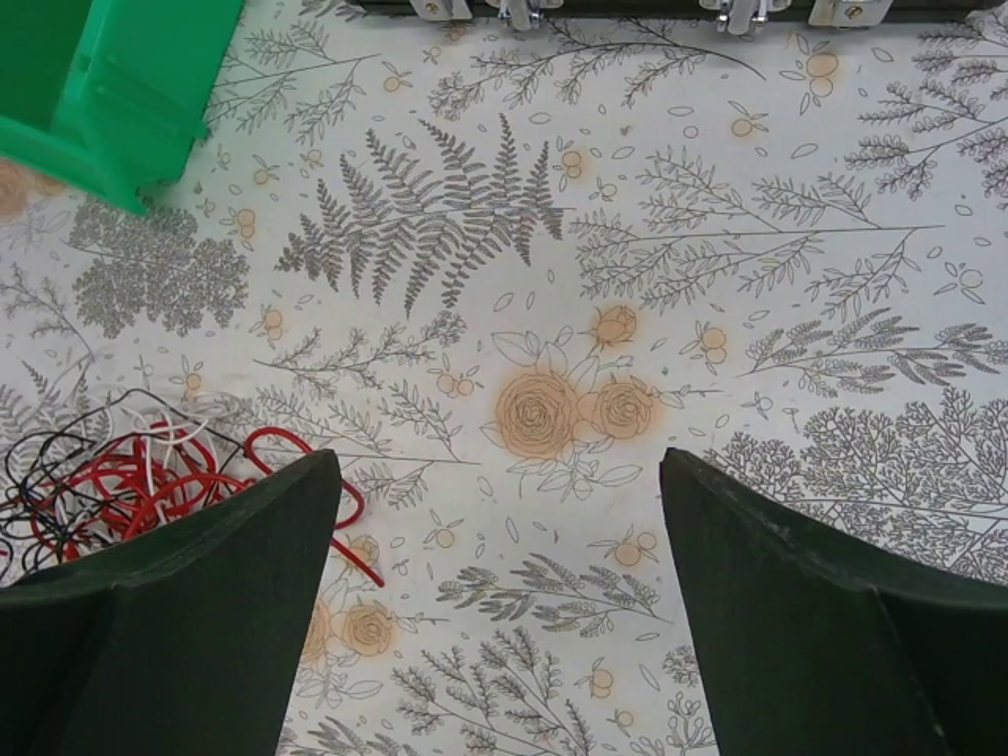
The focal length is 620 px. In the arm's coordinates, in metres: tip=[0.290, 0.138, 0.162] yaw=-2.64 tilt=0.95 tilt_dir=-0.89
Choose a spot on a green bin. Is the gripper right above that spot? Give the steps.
Green bin: pixel (106, 79)
Spot straight below the gripper: (581, 443)
Error right in the image ≈ -0.203 m
Error up in the image ≈ 0.165 m
Image right, in the arm's axes = (cos(yaw), sin(yaw)) = (cos(-2.64), sin(-2.64)) = (-0.877, -0.481)
Image up, in the arm's axes = (-sin(yaw), cos(yaw)) = (0.481, -0.877)
Move = error right · image right + error up · image up = -0.203 · (-0.877, -0.481) + 0.165 · (0.481, -0.877) = (0.257, -0.047) m
Goal = tip + move = (0.290, 0.138) + (0.257, -0.047) = (0.547, 0.091) m
Distance to move = √(0.257² + (-0.047)²) = 0.261 m
Lined up (within 0.02 m)? 0.261 ≥ 0.02, so no
